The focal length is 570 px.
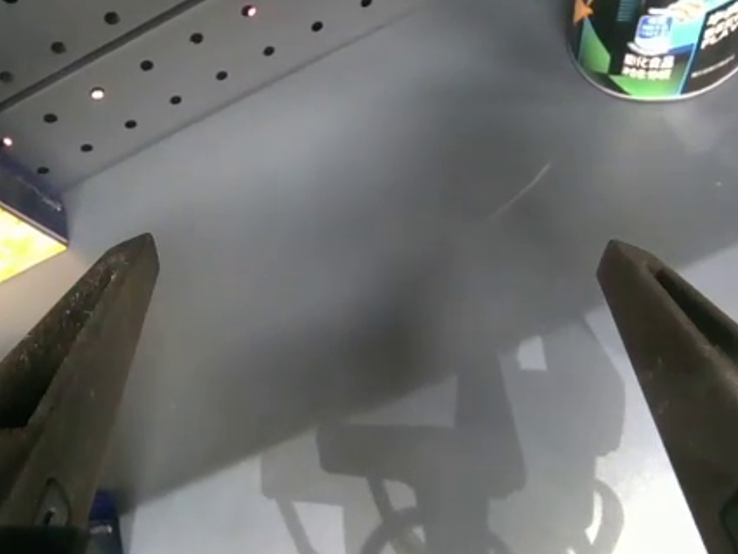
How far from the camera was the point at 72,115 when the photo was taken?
0.752ft

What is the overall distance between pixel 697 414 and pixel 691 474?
0.41 inches

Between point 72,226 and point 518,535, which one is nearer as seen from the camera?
point 518,535

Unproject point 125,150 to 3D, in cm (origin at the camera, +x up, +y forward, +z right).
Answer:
(5.7, 25.2, -11.0)

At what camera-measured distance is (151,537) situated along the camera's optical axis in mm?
185

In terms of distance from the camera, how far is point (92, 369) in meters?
0.091

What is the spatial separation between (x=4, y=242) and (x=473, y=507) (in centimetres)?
21.3

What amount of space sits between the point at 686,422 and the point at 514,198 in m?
0.127

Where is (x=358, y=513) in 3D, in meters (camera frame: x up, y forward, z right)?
(-0.075, 0.179, -0.004)

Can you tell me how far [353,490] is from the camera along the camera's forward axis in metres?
0.182

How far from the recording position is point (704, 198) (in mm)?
202

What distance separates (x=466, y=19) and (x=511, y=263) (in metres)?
0.117

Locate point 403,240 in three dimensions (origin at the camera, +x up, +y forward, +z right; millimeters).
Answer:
(13, 214, 12)

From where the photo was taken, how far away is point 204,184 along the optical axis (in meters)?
0.241

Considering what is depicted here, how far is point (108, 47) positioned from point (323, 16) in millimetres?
88

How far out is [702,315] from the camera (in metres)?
0.103

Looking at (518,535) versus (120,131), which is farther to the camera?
(120,131)

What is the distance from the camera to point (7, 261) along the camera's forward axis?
23.8 centimetres

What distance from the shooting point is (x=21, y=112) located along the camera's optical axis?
22.0 cm

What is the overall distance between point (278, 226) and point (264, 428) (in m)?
0.079
